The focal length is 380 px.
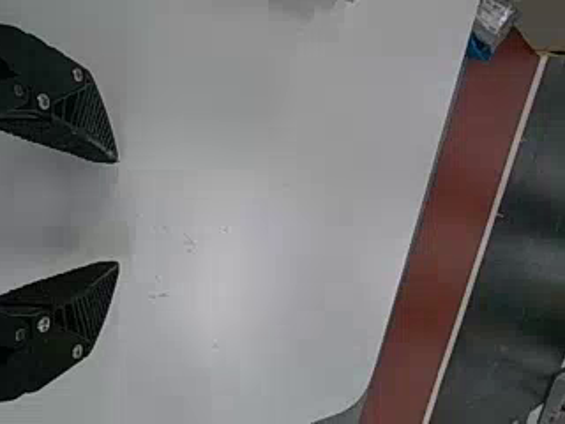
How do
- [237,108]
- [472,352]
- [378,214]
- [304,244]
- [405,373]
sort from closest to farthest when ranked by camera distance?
[237,108]
[304,244]
[378,214]
[405,373]
[472,352]

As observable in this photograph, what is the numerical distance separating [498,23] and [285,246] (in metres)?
1.96

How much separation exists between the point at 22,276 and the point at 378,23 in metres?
0.29

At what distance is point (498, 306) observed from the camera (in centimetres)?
310.5

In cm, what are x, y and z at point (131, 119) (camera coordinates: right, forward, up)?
(-7.9, 19.4, 4.9)

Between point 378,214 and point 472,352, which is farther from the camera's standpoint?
point 472,352

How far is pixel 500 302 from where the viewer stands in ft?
10.18

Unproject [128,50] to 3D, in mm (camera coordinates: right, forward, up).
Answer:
(-77, 185, 81)

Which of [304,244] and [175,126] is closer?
[175,126]

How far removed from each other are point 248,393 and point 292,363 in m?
0.05

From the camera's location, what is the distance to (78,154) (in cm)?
17.0

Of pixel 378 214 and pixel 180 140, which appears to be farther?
pixel 378 214

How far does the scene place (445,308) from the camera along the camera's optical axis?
2486mm

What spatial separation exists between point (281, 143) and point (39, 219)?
0.15m

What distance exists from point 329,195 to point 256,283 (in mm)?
90

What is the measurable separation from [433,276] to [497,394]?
213.0cm

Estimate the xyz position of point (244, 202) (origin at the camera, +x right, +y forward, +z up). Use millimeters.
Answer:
(-26, 256, 7)

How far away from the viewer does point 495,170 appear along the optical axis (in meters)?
2.47

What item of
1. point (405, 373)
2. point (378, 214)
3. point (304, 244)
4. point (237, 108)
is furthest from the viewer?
point (405, 373)

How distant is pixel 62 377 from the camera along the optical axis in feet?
0.67

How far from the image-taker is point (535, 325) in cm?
391.2

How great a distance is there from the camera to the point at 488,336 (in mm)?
3105

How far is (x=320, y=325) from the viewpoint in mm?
341
